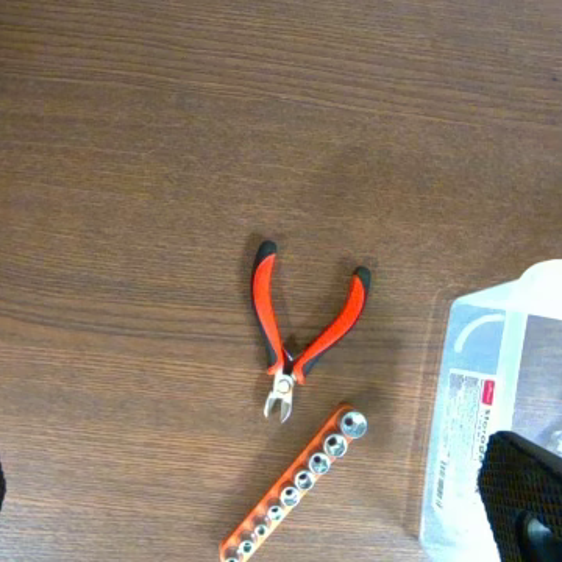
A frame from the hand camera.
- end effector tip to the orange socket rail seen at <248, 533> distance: 23.9 cm
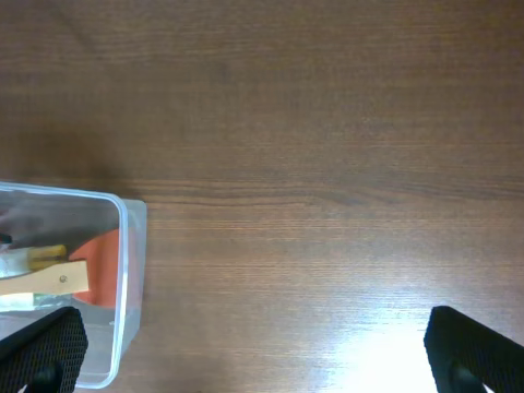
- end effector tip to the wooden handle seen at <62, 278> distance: 36.7 cm
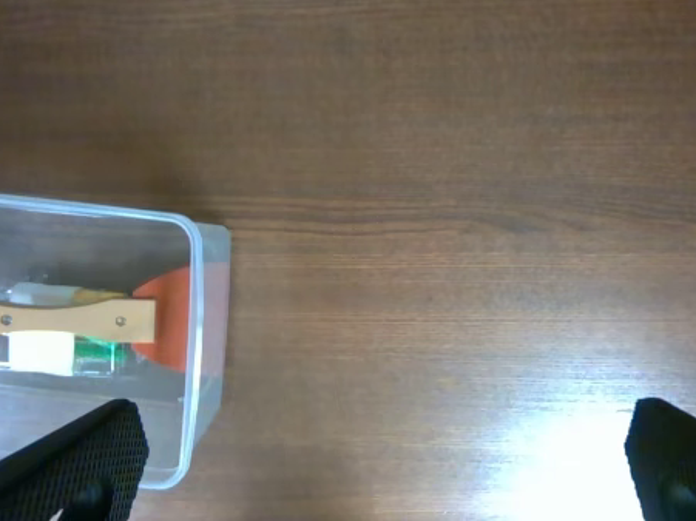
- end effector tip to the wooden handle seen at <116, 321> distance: 35.5 cm
